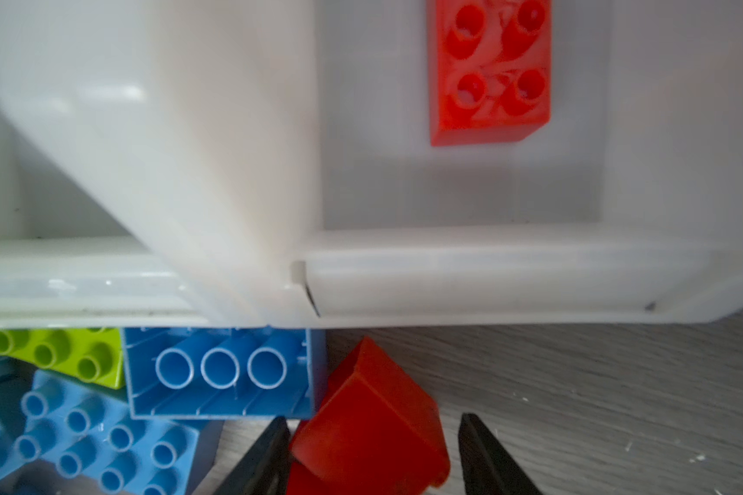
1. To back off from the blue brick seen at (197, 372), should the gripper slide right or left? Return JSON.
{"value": "right"}
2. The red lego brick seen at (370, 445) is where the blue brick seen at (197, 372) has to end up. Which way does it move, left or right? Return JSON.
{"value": "right"}
